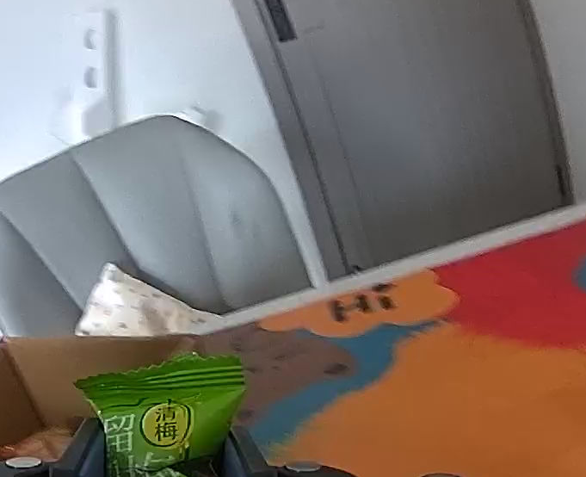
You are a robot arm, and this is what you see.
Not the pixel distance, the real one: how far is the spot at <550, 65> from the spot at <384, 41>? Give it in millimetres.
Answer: 539 mm.
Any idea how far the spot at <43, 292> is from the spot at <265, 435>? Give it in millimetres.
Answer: 568 mm.
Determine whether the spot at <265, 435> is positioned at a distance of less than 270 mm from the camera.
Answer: No.
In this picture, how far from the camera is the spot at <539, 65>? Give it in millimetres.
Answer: 1894 mm.
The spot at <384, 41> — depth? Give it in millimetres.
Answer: 1884 mm.
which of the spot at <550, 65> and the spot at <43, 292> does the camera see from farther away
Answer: The spot at <550, 65>.
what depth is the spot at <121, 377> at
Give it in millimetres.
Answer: 135 mm.
